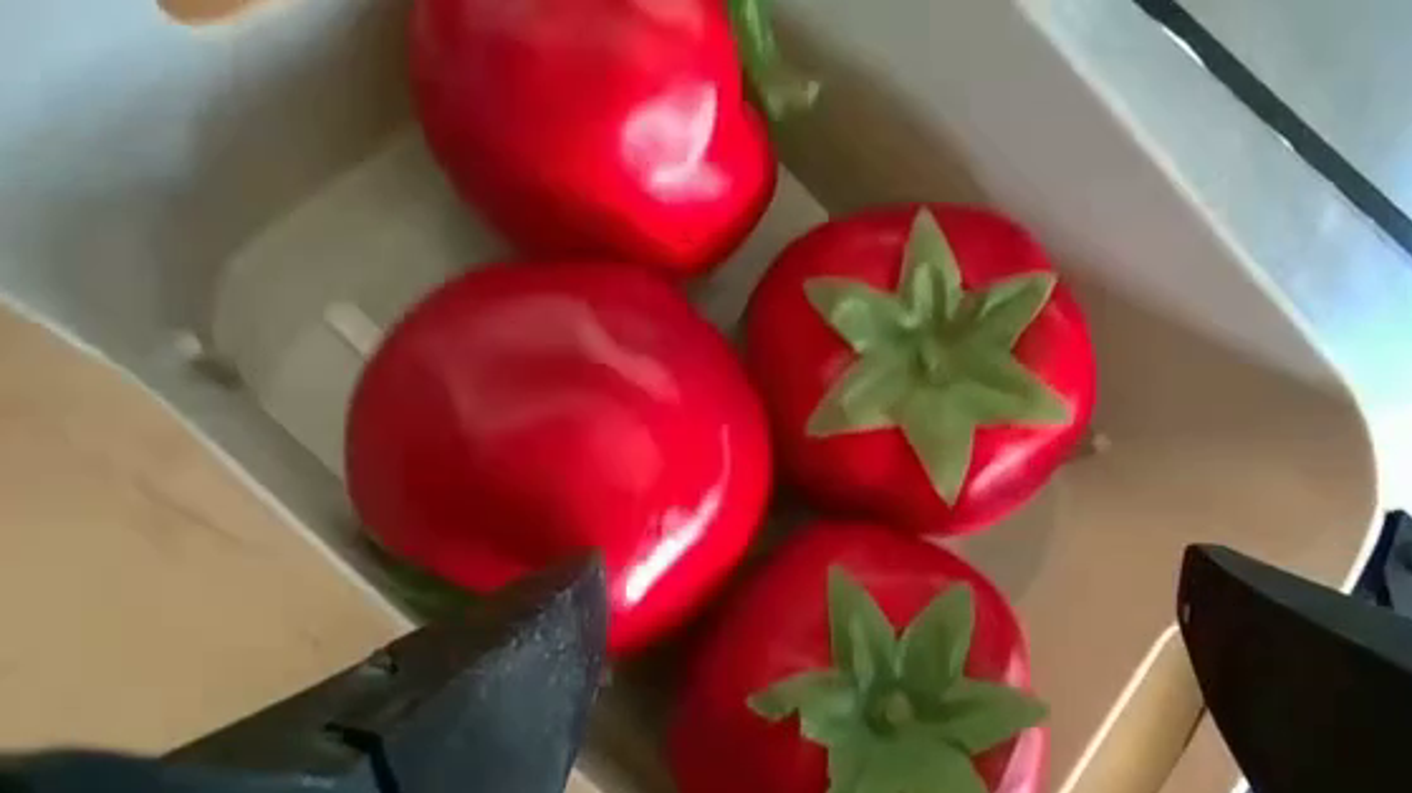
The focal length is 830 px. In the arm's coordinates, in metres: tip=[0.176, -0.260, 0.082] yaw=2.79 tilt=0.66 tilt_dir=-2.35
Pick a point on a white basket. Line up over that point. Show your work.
White basket: at (1213, 380)
Where the gripper would land: (823, 606)
Error right in the image: about 0.091 m
Error up in the image: about 0.050 m
Image right, in the arm's axes = (cos(yaw), sin(yaw)) = (cos(2.79), sin(2.79)) = (-0.939, 0.344)
Image up, in the arm's axes = (-sin(yaw), cos(yaw)) = (-0.344, -0.939)
Move = error right * image right + error up * image up = 0.091 * (-0.939, 0.344) + 0.050 * (-0.344, -0.939) = (-0.103, -0.016) m
New position = tip + move = (0.176, -0.260) + (-0.103, -0.016) = (0.073, -0.276) m
Distance to move = sqrt((-0.103)^2 + (-0.016)^2) = 0.104 m
Lined up before the move (within 0.02 m)? 0.104 >= 0.02, so no
